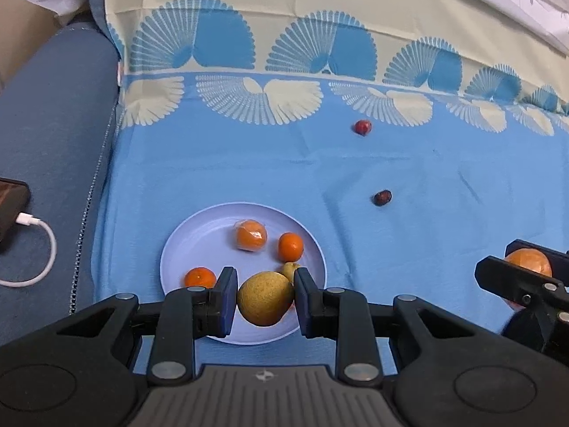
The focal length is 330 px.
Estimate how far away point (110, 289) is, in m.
0.344
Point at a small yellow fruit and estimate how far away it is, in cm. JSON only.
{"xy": [265, 296], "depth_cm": 12.6}
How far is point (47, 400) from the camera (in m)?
0.042
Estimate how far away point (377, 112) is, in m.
0.681
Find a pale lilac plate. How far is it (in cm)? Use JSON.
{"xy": [204, 242], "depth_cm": 41.3}
